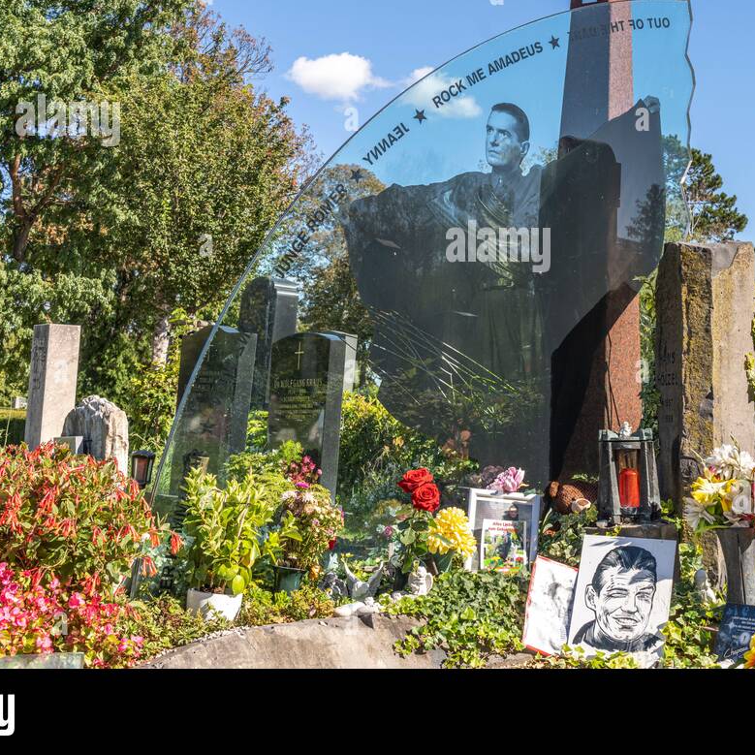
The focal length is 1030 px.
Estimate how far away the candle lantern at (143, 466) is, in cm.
1028.1
